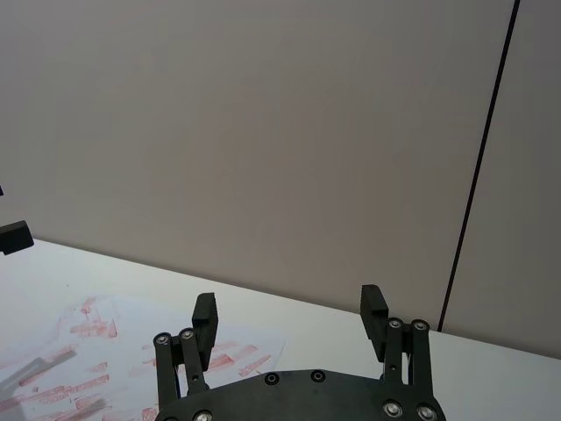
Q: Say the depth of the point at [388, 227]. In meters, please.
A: approx. 0.407 meters
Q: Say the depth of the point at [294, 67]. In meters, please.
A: approx. 0.362 meters
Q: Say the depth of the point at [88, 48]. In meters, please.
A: approx. 0.437 meters
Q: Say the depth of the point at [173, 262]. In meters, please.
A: approx. 0.556 meters
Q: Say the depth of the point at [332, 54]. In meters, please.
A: approx. 0.343 meters
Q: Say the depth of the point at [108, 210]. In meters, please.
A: approx. 0.560 meters
